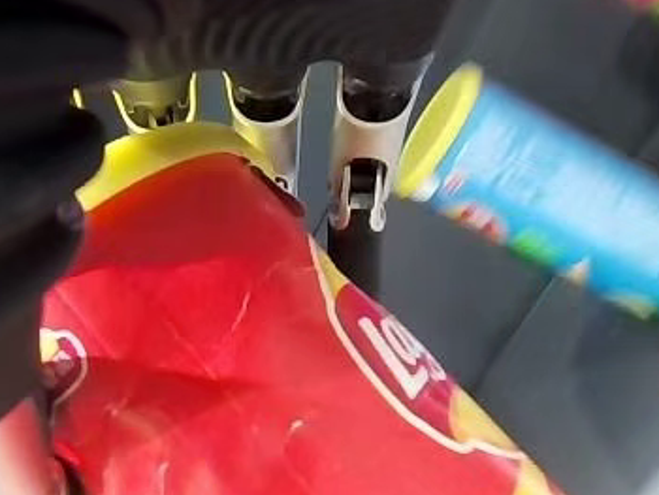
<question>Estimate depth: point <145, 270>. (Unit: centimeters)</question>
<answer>9.3</answer>
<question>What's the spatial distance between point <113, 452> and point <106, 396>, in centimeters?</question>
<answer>0.8</answer>
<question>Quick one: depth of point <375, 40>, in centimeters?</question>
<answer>8.5</answer>
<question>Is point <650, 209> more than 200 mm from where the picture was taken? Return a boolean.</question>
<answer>True</answer>
